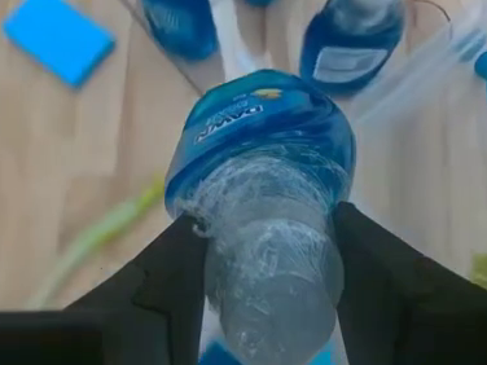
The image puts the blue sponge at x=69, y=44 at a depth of 17 in.
